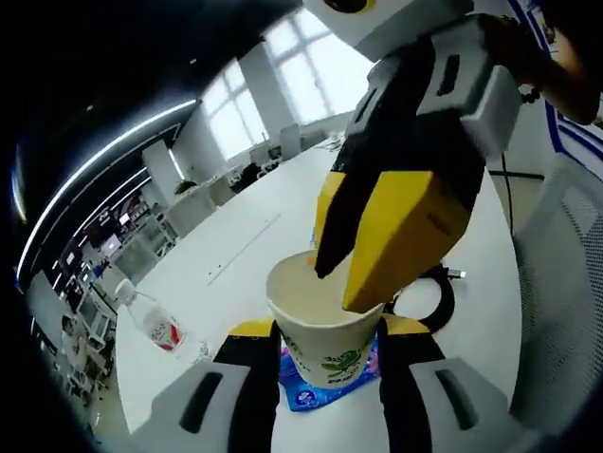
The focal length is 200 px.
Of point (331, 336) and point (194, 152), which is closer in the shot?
point (331, 336)

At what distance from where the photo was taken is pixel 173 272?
24.00 inches

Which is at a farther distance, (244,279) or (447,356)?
(244,279)

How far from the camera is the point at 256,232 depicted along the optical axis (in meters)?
0.571

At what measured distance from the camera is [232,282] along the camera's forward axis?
406mm

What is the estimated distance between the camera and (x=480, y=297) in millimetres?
158

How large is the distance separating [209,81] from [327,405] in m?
4.840

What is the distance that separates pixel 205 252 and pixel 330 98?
243.7 centimetres

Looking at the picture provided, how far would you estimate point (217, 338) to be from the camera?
0.284 meters

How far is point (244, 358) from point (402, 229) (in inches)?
2.95

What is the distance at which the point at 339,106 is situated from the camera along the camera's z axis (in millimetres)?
2209

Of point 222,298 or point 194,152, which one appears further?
point 194,152

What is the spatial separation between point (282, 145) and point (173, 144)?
5443 millimetres

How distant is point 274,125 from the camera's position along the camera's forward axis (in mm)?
2959

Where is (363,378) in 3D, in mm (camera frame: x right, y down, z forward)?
(59, 154, 154)

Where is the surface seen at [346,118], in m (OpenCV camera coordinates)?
(0.541, -1.388, 2.258)

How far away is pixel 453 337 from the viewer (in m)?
0.143

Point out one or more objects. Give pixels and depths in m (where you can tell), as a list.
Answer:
- table (246, 255): 0.481 m
- cup (327, 317)
